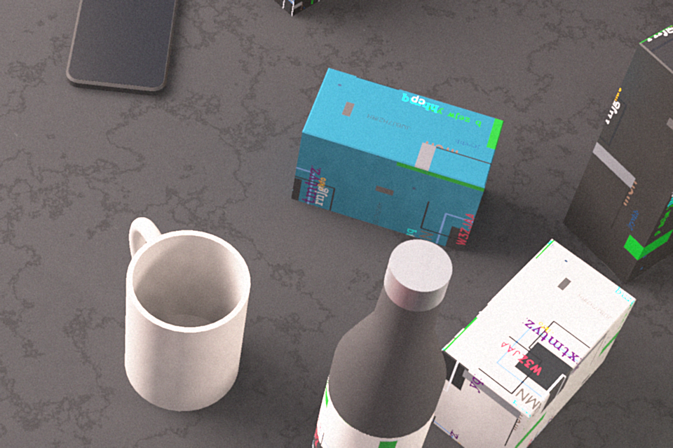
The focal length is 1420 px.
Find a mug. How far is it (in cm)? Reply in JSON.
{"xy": [184, 298], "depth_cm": 89.4}
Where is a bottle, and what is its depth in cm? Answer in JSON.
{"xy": [390, 359], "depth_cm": 70.9}
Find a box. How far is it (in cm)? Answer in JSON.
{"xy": [395, 159], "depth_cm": 91.9}
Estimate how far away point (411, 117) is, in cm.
94.2
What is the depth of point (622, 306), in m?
0.87
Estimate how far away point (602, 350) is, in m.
0.89
